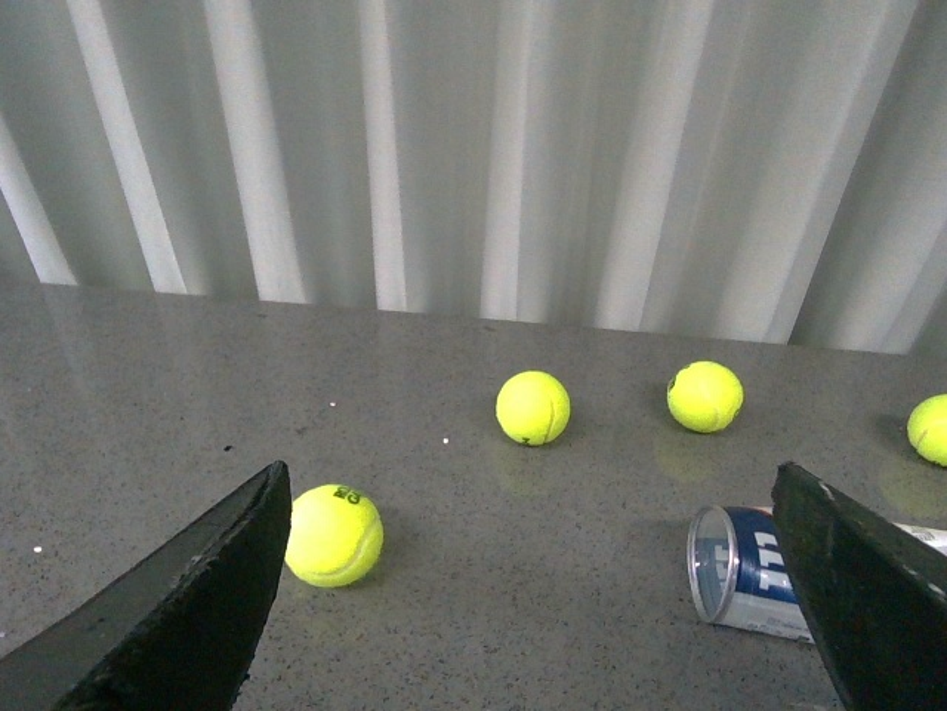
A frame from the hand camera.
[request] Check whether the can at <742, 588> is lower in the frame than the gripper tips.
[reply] Yes.
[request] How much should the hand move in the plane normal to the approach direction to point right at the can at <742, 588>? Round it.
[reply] The offset is 16 cm right and 23 cm down.
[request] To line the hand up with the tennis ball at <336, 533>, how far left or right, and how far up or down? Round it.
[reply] Jog 10 cm left and 21 cm down.
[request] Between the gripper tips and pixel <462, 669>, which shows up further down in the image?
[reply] Pixel <462, 669> is further down in the image.
